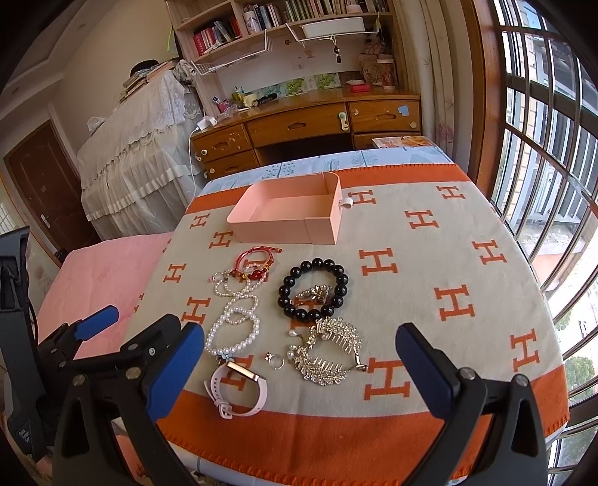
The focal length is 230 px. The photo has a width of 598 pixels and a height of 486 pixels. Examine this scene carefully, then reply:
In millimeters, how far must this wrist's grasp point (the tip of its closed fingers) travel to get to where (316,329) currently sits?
116

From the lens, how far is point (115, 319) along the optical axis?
0.173m

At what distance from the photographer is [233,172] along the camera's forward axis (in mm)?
1196

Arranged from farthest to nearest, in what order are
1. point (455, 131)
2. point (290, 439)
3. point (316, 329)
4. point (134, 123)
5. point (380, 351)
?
point (134, 123) → point (455, 131) → point (316, 329) → point (380, 351) → point (290, 439)

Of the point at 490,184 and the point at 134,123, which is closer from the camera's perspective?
the point at 490,184

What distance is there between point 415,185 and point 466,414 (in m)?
0.417

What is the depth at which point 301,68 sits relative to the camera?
1096mm

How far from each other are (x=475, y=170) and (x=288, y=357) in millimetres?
957

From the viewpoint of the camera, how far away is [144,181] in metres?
1.164

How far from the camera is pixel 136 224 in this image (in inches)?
55.75

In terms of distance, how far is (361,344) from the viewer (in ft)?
0.729

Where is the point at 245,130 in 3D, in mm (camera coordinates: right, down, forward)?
(-271, -632, 987)

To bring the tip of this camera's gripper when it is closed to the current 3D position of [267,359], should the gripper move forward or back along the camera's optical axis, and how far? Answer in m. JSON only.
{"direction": "forward", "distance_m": 0.106}

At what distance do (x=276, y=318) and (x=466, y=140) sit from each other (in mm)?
994

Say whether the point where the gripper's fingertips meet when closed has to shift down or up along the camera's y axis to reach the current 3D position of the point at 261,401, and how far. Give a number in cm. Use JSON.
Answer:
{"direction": "down", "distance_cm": 10.8}

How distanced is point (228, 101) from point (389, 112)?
3.505 ft

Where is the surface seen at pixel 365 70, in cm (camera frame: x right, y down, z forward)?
(38.3, -109.0, 95.8)

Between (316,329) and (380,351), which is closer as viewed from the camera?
(380,351)

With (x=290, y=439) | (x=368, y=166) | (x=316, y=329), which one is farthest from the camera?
(x=368, y=166)

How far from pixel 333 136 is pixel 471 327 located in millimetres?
1054

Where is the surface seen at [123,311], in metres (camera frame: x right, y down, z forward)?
(-0.548, 0.167, 0.542)

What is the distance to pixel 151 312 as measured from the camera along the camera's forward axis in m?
0.327

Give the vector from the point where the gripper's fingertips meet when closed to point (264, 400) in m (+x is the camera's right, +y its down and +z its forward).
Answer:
(-0.037, 0.110, 0.072)

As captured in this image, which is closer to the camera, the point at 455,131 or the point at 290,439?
the point at 290,439

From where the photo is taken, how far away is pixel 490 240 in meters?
0.254

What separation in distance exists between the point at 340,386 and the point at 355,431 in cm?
5.0

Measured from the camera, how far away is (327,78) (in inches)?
44.44
